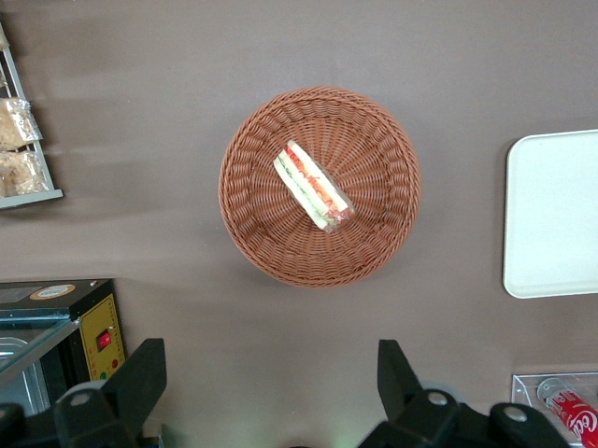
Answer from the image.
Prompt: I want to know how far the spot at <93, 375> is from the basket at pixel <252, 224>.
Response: roughly 339 mm

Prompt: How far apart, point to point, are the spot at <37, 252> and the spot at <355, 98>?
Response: roughly 587 mm

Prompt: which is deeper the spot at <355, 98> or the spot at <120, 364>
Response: the spot at <120, 364>

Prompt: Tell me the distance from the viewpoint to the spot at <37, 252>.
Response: roughly 622 mm

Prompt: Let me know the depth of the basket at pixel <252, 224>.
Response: roughly 575 mm

